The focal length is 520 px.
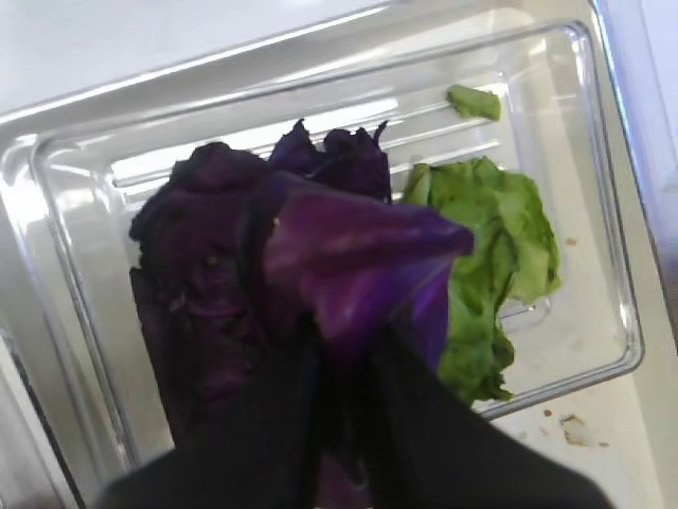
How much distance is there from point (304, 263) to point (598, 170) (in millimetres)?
189

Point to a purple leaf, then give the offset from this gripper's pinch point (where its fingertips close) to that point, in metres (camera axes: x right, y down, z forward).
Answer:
[350,244], offset (0.001, -0.025, -0.021)

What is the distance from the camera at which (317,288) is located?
0.101 m

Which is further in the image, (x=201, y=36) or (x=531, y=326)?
(x=531, y=326)

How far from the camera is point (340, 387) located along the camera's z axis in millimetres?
99

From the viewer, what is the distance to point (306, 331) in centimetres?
10.5

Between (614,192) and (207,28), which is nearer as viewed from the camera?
(207,28)

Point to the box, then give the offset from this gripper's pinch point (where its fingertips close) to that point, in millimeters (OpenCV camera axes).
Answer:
(593,212), offset (117, -36, 121)

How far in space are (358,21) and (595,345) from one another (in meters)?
0.185

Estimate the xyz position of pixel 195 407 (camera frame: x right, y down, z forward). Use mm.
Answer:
(-55, 68, 199)

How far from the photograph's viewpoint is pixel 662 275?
0.246m

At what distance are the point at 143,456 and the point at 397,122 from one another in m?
0.177

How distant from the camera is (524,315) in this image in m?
0.243

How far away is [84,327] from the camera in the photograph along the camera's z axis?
0.211 metres

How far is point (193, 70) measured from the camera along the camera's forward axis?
0.207 metres

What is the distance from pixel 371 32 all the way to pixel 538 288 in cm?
13.1

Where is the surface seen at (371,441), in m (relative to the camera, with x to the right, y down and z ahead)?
(0.006, 0.039, 0.097)

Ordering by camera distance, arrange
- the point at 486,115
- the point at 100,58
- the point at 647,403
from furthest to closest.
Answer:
the point at 647,403, the point at 486,115, the point at 100,58

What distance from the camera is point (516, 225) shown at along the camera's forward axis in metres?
0.224
